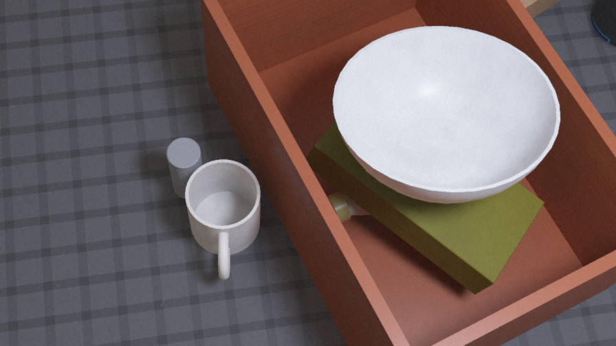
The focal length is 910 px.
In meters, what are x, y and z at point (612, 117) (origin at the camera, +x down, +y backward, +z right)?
(-0.061, -0.979, 0.329)

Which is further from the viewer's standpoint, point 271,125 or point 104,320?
point 104,320

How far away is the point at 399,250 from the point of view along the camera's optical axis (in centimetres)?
90.2

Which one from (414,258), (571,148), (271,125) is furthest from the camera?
(414,258)

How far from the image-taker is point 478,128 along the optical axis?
2.741 feet

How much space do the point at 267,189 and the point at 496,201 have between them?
22.6cm

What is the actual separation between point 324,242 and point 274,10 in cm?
24.8

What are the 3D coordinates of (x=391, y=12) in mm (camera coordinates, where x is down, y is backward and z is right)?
(-177, -1001, 92)

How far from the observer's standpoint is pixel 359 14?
969 mm

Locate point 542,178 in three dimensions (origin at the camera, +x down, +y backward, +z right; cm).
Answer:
(0.5, -90.8, 23.5)

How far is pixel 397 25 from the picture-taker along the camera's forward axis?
100.7 cm

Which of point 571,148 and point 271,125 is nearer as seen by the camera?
point 271,125

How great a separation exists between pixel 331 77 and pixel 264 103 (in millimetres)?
218

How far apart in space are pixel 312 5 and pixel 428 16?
0.156 meters

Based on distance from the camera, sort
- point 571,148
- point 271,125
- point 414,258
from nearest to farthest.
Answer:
point 271,125 < point 571,148 < point 414,258

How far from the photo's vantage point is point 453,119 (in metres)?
0.845

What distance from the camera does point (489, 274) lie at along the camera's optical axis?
0.812 meters

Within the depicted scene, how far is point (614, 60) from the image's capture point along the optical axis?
100.7cm

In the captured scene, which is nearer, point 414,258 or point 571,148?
point 571,148

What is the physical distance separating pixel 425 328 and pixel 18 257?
0.401 metres

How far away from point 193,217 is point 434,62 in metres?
0.267

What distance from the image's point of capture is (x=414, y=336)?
34.19 inches

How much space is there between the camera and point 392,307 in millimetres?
879
